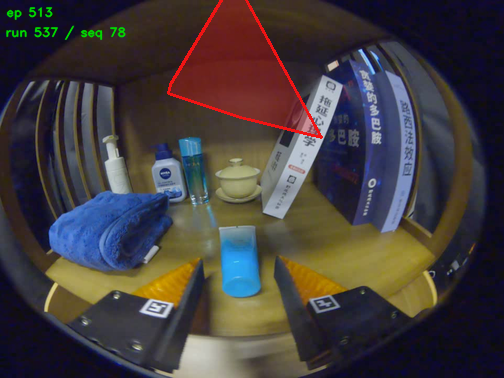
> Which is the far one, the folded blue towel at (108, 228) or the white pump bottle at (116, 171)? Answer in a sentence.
The white pump bottle, it's more distant.
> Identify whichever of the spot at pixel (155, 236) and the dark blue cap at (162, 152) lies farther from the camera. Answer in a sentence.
The dark blue cap at (162, 152) is the farther one.
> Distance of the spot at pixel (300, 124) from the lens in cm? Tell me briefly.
21.9 cm or so.
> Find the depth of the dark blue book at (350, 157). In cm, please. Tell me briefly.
Estimated at 21.2 cm.
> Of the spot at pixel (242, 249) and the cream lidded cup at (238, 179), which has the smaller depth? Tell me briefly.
Looks like the spot at pixel (242, 249).
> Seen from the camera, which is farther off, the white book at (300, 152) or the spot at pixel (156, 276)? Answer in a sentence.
That would be the white book at (300, 152).
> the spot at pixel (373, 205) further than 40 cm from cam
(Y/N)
N
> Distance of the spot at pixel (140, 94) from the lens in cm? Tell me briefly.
Approximately 28.9 cm.
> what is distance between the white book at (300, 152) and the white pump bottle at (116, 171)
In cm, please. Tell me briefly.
Around 33.0 cm, point to point.
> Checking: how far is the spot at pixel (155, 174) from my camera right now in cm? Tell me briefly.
30.0 cm or so.
